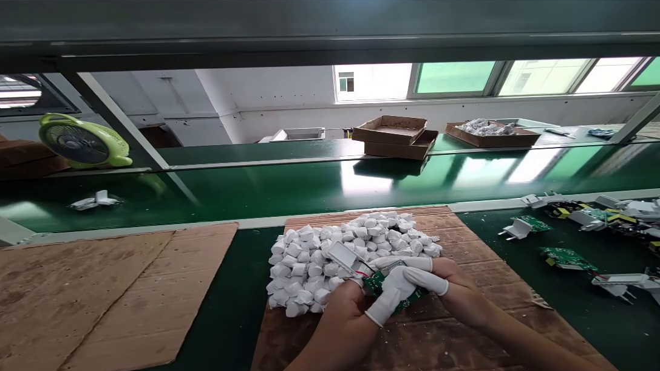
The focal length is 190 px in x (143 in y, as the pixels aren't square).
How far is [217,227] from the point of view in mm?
435

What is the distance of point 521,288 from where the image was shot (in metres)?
0.246

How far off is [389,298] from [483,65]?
2794 mm

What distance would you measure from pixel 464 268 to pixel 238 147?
1995 millimetres

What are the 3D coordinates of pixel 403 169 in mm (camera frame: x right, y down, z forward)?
(304, -90, 768)

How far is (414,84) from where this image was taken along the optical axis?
188.0 cm

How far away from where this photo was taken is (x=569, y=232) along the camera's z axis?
1.123 ft

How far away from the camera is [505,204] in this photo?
17.15 inches

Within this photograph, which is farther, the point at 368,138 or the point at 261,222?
the point at 368,138

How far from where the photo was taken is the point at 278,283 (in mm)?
255

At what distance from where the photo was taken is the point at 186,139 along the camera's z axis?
6.011 ft

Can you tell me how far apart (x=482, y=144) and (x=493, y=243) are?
763 mm

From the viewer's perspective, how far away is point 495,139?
2.679ft

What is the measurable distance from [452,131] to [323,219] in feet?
3.496

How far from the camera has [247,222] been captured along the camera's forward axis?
450 mm

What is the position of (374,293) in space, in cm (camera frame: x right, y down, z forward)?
(4.5, 14.4, 18.3)

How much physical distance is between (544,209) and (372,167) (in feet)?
1.826

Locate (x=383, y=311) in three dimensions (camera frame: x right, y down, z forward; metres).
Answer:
(0.048, 0.149, 0.160)

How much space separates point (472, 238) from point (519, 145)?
0.851m
